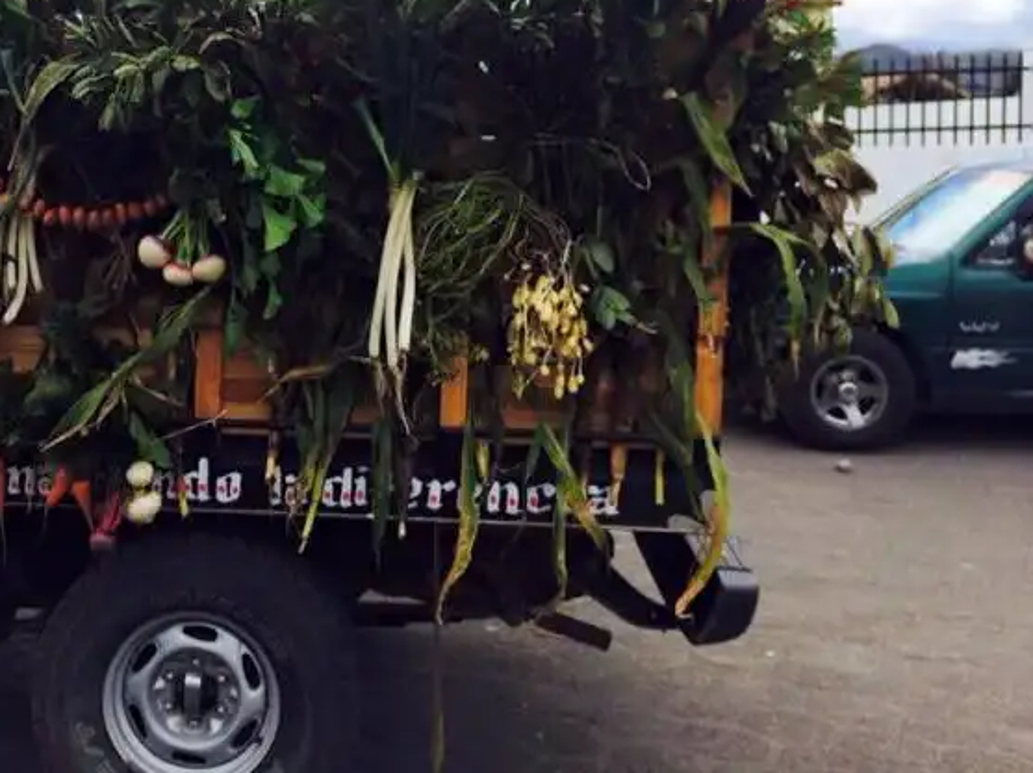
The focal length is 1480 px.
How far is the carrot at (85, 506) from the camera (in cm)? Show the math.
Edges: (83, 478), (87, 527)
True size ≈ 12.1 cm
Size in the image = √((87 − 83)² + (527 − 478)²) = 49 px
Depth = focal length × true size / size in the image = 1480 × 12.1 / 49 = 365.5 cm
